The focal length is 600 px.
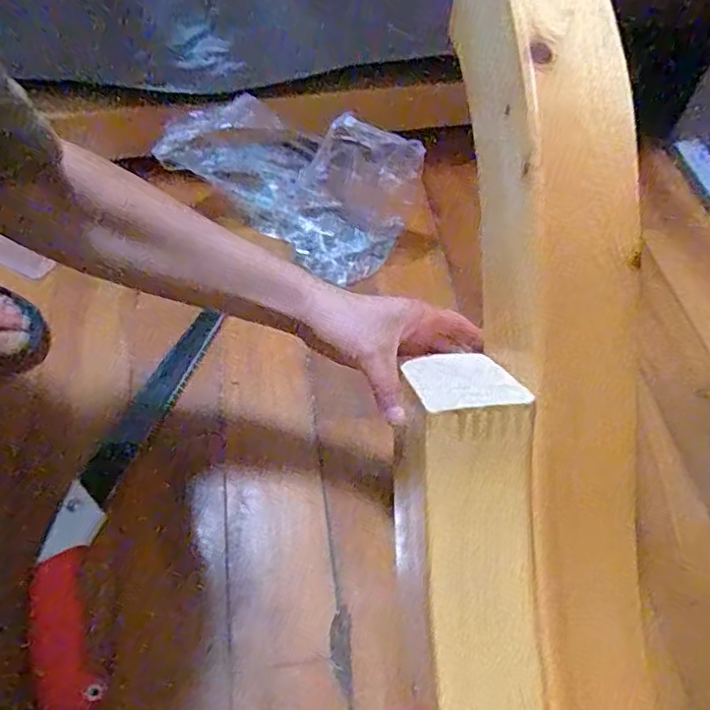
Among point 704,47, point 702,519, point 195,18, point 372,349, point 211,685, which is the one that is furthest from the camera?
point 704,47

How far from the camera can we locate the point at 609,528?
643mm

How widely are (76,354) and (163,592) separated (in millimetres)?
264

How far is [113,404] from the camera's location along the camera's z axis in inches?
23.38

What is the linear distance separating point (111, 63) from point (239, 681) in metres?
0.65

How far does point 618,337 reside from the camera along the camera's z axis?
64.2cm

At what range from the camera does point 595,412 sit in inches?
26.24

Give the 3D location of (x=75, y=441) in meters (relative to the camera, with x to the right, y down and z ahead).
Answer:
(-0.262, 0.080, 0.565)

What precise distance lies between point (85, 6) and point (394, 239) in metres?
0.41

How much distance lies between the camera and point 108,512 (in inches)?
20.57

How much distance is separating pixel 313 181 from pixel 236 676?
1.723ft

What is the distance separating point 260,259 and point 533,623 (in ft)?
0.99

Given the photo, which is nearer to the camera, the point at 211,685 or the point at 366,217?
the point at 211,685

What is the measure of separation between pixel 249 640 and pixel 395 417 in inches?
9.08

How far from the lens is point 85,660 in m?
0.46

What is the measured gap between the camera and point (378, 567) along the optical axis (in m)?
0.52

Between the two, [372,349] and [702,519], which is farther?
[702,519]

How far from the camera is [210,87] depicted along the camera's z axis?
693 millimetres

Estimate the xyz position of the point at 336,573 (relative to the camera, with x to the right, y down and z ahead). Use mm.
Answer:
(-16, 189, 520)

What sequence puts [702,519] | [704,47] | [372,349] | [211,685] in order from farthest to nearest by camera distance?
[704,47]
[702,519]
[211,685]
[372,349]

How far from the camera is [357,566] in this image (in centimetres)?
52.2

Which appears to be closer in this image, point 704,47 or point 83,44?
point 83,44

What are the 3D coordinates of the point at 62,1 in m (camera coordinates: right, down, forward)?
(-0.307, -0.371, 0.633)
